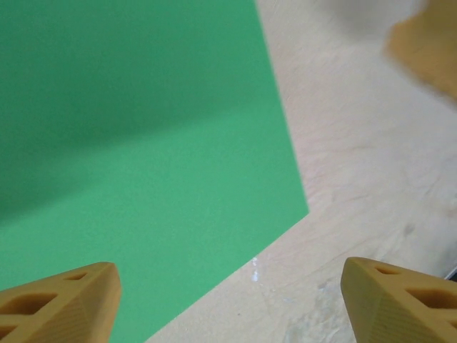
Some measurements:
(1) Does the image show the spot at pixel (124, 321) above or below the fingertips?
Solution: Below.
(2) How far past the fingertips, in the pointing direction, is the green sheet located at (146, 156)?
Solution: Approximately 2.3 inches.
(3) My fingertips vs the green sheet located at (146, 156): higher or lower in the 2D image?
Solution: Lower.
